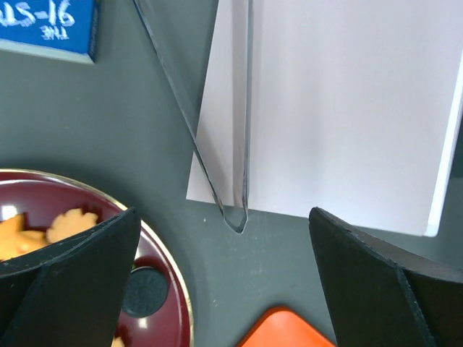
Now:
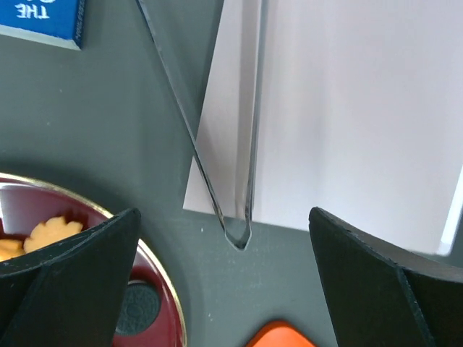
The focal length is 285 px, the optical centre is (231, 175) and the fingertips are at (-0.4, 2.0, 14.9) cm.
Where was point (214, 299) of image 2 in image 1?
[218, 286]
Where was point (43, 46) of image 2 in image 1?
[62, 62]
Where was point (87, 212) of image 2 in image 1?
[101, 204]
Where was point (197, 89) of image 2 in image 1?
[196, 95]
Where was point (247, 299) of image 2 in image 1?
[249, 285]
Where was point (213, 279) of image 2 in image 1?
[216, 266]
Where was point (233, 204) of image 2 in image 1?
[231, 195]
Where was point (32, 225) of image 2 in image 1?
[54, 216]
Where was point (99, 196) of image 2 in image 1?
[111, 189]
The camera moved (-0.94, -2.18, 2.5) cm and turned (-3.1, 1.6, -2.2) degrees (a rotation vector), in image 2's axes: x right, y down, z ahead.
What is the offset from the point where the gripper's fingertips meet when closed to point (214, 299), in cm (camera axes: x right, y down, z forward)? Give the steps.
Match in image 1: (218, 286)
Lens distortion: small
Without the rotation = (218, 286) rotated by (3.1, -1.6, 2.2) degrees = (206, 268)
Parallax in y = 268 - 299 = -31 px
Pixels from centre = 268 - 175 = 93 px
Depth = (focal length * move down - pixels from centre * move ahead) / parallax = (285 * (-2.18) - 93 * 2.5) / (-31) = (-621.3 - 232.5) / (-31) = -853.8 / (-31) = 27.5 cm
Right of the camera = (x - centre x) * depth / focal length = (214 - 231) * 27.5 / 285 = -1.6 cm
Down from the camera = (y - centre y) * depth / focal length = (299 - 175) * 27.5 / 285 = 12.0 cm
Offset = (right, down, depth) - fingertips = (-1.6, 12.0, 27.5) - (-0.4, 2.0, 14.9) = (-1.2, 10.0, 12.6) cm
Would the fingertips close on that exact spot? no
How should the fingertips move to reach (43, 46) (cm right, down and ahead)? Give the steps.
Match in image 1: (62, 62)
Lens distortion: small, but the parallax is too slight for a reliable depth
Estimated depth ~ 21.5 cm
Right of the camera ~ -14.4 cm
Down from the camera ~ -9.9 cm
Offset = (right, down, depth) - fingertips = (-14.4, -9.9, 21.5) - (-0.4, 2.0, 14.9) = (-14.0, -11.9, 6.6) cm
Would the fingertips close on that exact spot? no
